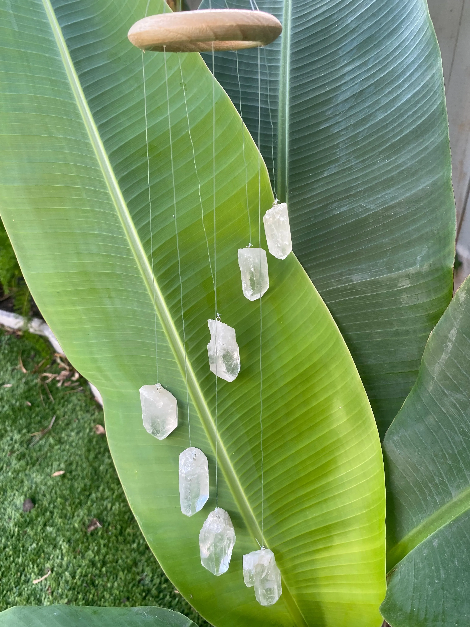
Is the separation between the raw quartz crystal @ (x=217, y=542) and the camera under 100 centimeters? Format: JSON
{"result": true}
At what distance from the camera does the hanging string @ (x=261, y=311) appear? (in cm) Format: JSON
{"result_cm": 45.6}
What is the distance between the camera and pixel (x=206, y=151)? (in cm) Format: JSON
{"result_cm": 43.3}
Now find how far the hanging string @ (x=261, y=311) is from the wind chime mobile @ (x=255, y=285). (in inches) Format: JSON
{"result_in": 1.1}
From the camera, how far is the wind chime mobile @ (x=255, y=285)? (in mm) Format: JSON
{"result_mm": 434}
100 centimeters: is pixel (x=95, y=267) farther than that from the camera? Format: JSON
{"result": false}
